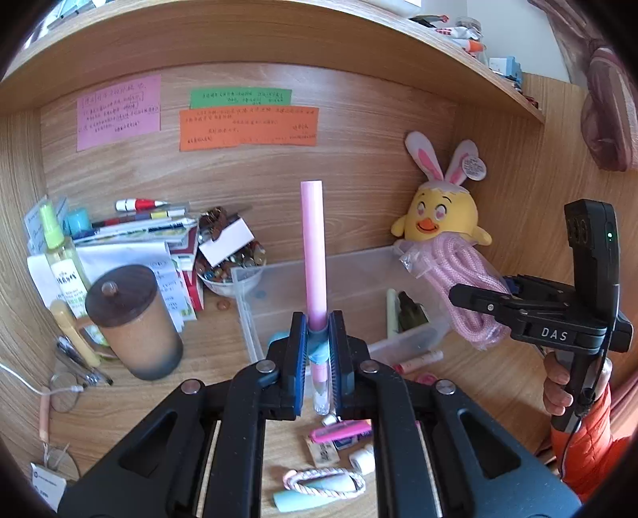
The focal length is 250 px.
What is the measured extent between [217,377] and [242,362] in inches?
1.51

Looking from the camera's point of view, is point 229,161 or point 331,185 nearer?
point 229,161

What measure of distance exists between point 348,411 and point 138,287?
0.23m

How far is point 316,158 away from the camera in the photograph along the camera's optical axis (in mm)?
374

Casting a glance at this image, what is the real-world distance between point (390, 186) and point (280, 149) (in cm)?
23.2

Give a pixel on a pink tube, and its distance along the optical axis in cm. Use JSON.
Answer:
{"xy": [313, 247], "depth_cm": 10.0}

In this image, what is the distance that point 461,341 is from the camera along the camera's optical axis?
31.1 cm

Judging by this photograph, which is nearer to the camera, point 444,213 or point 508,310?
point 508,310

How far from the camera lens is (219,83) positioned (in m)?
0.25

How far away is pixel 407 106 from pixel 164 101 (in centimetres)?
40.6

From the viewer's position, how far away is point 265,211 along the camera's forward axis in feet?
1.27

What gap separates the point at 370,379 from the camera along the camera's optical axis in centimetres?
7.0

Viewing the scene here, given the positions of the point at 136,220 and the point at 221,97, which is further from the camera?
the point at 221,97

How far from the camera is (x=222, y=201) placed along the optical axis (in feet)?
1.15

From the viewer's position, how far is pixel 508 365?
0.26m

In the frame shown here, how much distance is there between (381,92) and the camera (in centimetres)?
34.2

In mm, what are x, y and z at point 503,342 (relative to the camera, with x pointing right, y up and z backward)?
(303, -141, -302)

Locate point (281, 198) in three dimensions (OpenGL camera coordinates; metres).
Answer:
(-0.061, 0.096, -0.388)

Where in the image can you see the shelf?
(279, 44)
